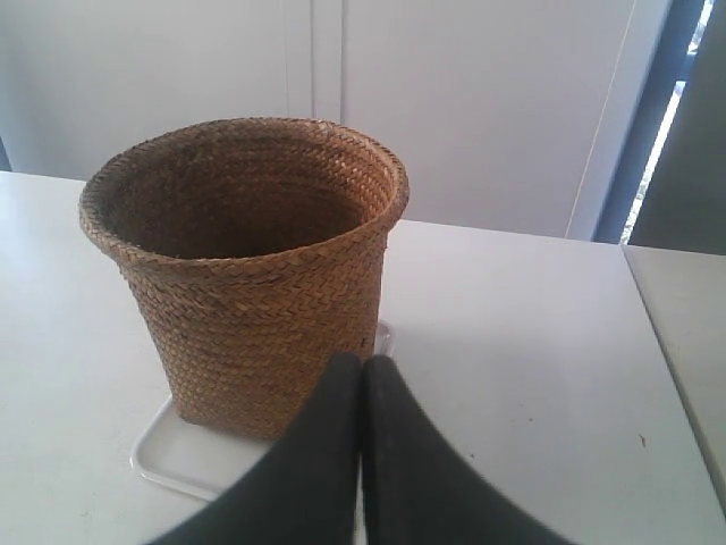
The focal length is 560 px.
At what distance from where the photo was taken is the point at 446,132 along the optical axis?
1122 millimetres

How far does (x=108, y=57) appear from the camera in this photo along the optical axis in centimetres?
118.1

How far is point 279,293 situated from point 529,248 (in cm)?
51.4

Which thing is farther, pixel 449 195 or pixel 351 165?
pixel 449 195

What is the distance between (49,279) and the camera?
0.743m

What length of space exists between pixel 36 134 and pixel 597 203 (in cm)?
128.3

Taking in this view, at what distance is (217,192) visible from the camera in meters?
0.594

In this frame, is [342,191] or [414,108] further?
[414,108]

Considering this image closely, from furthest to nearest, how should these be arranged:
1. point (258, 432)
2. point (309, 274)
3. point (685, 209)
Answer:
point (685, 209) → point (258, 432) → point (309, 274)

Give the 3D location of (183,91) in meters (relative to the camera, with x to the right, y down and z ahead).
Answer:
(-0.378, -0.331, 1.194)

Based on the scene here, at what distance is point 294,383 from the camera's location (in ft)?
1.530

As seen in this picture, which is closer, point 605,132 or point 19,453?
point 19,453

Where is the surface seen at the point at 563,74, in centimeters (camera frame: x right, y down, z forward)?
(36.3, -31.2, 101.5)

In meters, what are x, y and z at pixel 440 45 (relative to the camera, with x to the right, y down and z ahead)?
(0.145, -0.370, 1.032)

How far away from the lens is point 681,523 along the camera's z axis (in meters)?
0.466

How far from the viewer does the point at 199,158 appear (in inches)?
22.24

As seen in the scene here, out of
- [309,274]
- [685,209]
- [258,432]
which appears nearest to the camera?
[309,274]

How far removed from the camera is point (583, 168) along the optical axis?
3.645 ft

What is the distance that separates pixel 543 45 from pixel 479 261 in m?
0.459

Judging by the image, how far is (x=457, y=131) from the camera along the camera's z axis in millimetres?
1116

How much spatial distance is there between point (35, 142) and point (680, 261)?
1382 mm

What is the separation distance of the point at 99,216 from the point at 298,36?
2.466 ft

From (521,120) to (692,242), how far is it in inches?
15.45
